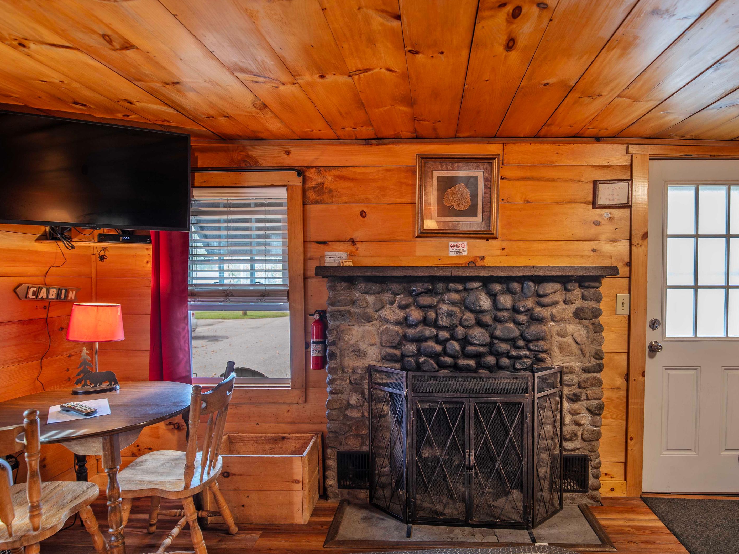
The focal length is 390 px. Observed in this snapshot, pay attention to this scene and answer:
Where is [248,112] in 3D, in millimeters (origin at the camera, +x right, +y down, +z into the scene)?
(-617, -870, 2162)

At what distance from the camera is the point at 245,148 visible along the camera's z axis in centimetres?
262

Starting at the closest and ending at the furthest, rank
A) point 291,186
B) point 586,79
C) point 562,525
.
point 586,79 < point 562,525 < point 291,186

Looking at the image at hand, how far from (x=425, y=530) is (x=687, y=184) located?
8.46 ft

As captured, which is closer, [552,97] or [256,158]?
[552,97]

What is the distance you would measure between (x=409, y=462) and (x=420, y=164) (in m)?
1.76

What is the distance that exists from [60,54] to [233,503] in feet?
7.35

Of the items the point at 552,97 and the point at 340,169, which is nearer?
the point at 552,97

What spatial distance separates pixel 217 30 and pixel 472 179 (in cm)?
153

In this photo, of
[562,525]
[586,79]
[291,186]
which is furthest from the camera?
[291,186]

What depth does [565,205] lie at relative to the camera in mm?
2318

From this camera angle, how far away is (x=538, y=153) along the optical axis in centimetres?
233

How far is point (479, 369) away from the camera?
2.22 meters

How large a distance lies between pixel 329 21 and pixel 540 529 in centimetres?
256

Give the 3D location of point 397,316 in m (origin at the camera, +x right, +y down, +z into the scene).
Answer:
(0.18, 0.24, 2.35)

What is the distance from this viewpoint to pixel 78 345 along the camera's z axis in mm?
2708

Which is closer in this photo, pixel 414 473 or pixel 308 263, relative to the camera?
pixel 414 473

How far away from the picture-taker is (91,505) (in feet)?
7.90

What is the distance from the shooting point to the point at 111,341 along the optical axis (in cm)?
257

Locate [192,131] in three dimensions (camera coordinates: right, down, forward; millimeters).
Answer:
(-1039, -875, 2499)

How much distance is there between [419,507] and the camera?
2149 millimetres

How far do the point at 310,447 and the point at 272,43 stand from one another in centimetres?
203

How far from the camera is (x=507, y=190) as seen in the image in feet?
7.78
